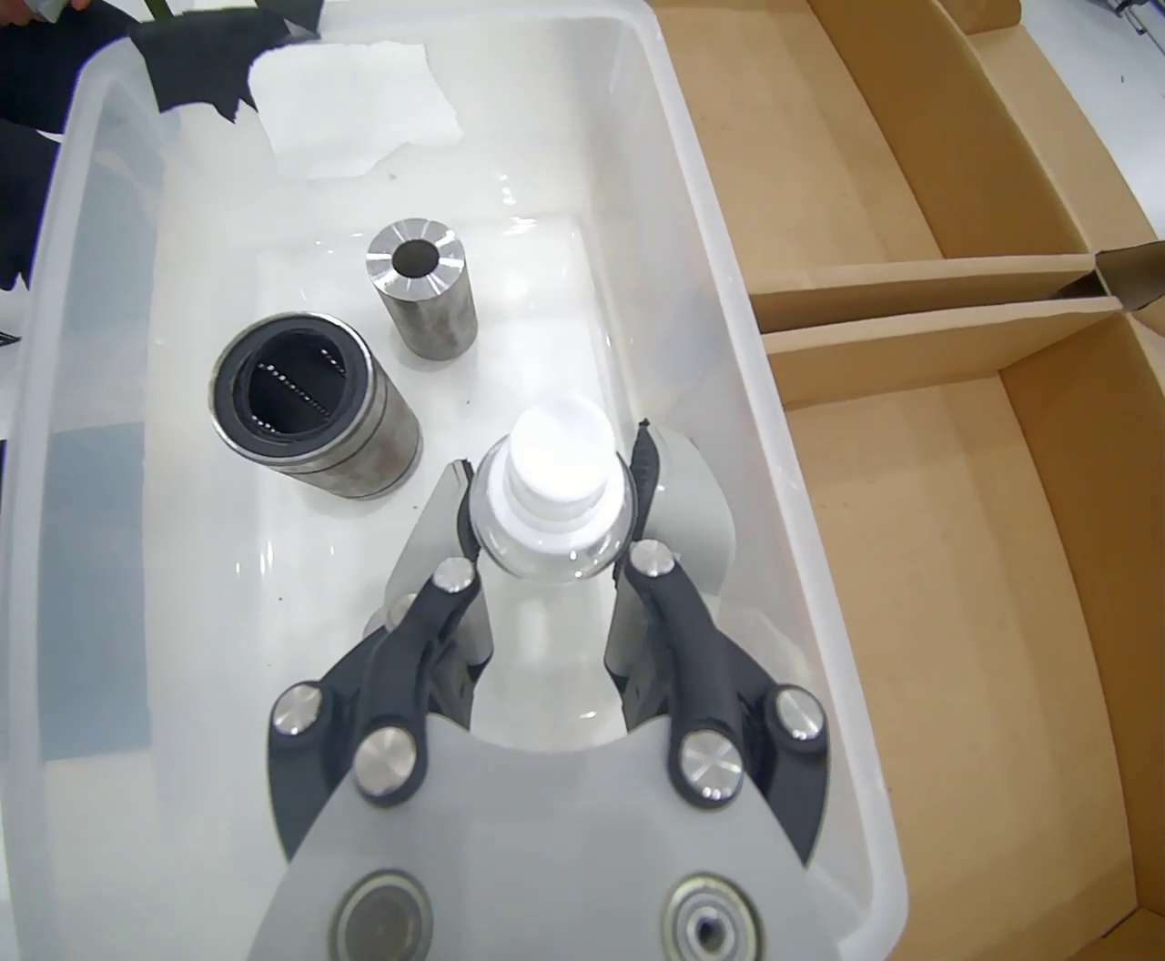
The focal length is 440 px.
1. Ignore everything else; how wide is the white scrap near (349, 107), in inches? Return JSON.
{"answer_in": 1.9}
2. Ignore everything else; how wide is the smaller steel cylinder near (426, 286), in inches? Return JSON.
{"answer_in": 1.4}
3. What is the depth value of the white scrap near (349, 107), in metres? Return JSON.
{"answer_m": 0.162}
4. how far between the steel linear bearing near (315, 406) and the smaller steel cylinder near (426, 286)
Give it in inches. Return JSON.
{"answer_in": 2.7}
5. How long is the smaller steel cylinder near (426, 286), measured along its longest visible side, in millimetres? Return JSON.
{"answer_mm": 59}
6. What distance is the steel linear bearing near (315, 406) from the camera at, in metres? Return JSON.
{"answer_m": 0.176}
